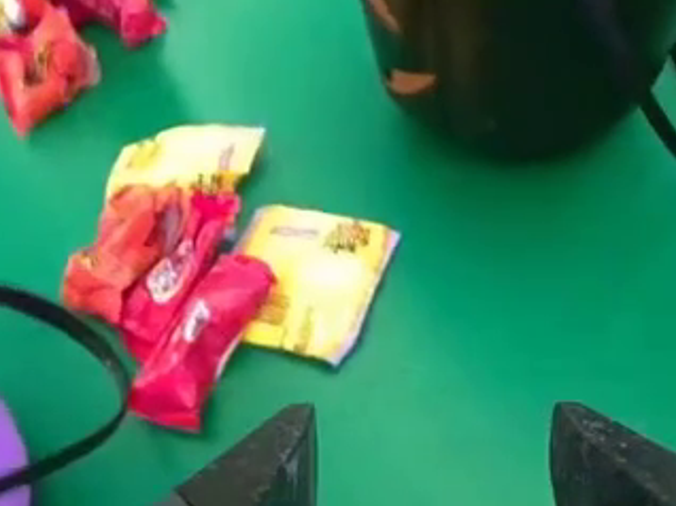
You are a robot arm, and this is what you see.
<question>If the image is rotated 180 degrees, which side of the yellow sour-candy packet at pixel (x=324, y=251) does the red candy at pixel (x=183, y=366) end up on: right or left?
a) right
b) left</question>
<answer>a) right</answer>
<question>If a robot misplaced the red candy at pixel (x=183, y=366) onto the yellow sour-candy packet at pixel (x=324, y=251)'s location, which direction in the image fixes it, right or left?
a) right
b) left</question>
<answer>b) left</answer>
